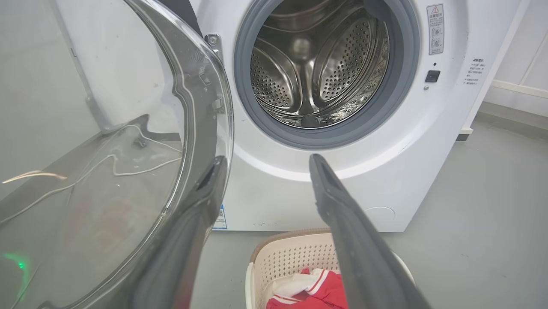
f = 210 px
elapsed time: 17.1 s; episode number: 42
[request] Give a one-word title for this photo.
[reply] Laundry
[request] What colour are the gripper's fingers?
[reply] Dark grey
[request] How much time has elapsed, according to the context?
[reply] 17.1 s
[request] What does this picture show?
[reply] A gripper's two dark fingers reach toward an open white front-loading washing machine, with a basket holding red and white fabric on the floor in front of it.
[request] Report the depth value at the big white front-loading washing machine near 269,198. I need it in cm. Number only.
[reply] 54.9
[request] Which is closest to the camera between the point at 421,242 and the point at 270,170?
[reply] point at 270,170
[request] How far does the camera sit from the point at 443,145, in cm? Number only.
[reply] 45.5
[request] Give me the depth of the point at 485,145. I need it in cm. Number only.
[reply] 108.6
